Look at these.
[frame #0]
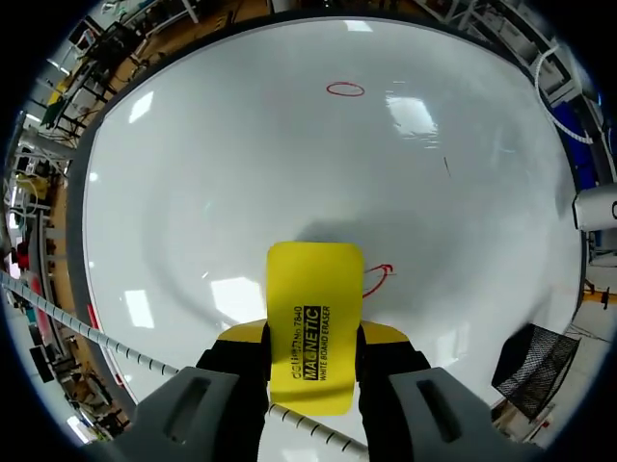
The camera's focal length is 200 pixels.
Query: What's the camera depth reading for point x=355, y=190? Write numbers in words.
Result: fourteen centimetres
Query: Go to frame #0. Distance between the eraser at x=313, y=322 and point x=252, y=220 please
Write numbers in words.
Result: eight centimetres
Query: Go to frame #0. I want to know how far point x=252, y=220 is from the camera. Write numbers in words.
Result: fourteen centimetres
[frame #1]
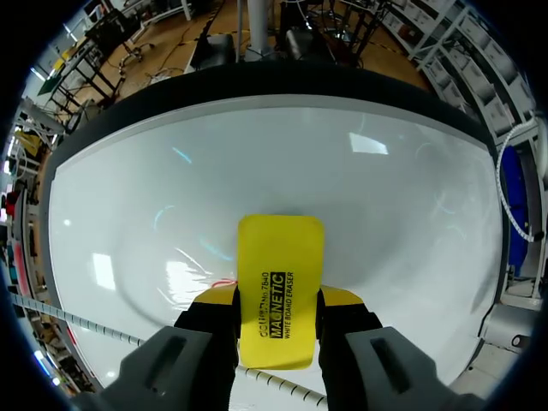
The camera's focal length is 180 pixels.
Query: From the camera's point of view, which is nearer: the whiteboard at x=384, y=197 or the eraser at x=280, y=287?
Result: the eraser
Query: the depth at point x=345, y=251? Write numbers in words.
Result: thirteen centimetres
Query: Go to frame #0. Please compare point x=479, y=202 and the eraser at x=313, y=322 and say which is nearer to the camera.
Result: the eraser at x=313, y=322
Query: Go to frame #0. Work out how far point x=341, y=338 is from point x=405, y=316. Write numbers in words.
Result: seven centimetres
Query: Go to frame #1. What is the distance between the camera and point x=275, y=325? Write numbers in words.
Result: eight centimetres
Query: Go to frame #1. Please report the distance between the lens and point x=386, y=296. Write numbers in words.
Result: twelve centimetres
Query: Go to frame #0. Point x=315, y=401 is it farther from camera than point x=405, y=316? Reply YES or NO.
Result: NO
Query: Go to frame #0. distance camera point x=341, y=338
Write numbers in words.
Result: nine centimetres
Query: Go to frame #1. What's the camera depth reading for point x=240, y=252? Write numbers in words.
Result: nine centimetres
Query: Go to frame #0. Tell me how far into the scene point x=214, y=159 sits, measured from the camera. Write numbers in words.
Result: fourteen centimetres
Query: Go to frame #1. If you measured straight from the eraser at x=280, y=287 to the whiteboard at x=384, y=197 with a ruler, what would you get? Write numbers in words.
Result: eleven centimetres
